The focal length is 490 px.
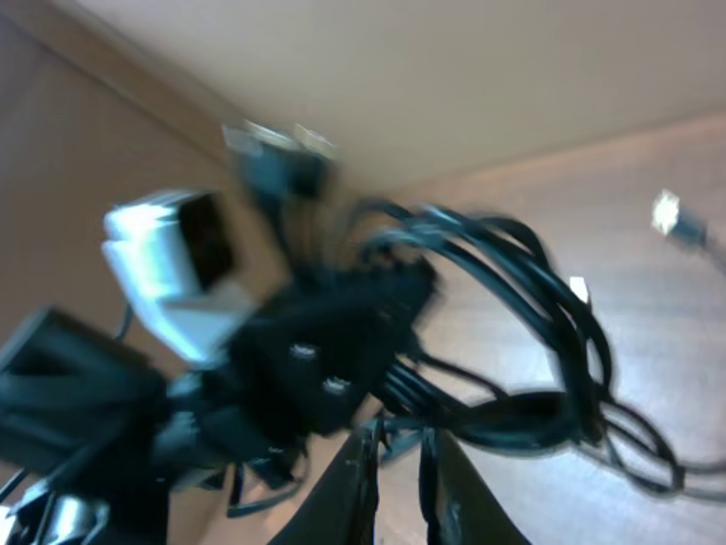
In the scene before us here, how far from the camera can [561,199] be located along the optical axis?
60.2 cm

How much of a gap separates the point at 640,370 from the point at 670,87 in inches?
11.76

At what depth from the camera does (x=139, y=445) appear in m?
0.261

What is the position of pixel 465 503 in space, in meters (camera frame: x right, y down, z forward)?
(0.014, 0.030, 0.063)

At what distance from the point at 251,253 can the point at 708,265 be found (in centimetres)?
79.1

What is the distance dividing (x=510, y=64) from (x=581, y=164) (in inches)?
6.19

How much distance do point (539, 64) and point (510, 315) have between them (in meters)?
0.290

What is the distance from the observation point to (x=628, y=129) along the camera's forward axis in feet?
1.839

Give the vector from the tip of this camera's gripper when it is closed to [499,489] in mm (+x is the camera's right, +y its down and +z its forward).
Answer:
(130, 184, 387)

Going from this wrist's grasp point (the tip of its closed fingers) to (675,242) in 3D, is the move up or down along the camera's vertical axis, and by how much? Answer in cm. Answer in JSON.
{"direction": "up", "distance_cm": 6.3}

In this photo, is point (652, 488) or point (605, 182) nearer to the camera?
point (652, 488)

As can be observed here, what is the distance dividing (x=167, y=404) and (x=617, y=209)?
1.594ft

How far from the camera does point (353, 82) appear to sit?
717 millimetres

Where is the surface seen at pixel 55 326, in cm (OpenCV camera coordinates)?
(-14.6, 2.6, 24.6)

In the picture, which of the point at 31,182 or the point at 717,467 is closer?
the point at 717,467

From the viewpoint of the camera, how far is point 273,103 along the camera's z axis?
0.875 metres

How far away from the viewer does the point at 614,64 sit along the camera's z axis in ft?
1.610

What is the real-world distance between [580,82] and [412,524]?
536 millimetres

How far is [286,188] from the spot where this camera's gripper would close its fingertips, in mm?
122

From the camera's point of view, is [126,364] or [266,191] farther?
[126,364]

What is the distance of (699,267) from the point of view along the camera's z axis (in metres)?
0.418

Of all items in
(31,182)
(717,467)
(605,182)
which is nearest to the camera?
(717,467)

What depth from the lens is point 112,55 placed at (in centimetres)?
88.1

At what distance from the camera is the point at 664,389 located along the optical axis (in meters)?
0.395

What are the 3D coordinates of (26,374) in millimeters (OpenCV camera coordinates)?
(-153, 47, 236)

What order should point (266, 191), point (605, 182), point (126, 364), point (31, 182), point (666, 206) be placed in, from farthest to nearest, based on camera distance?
1. point (31, 182)
2. point (605, 182)
3. point (666, 206)
4. point (126, 364)
5. point (266, 191)

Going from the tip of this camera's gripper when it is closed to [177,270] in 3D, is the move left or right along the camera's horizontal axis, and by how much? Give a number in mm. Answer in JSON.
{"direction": "left", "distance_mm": 85}
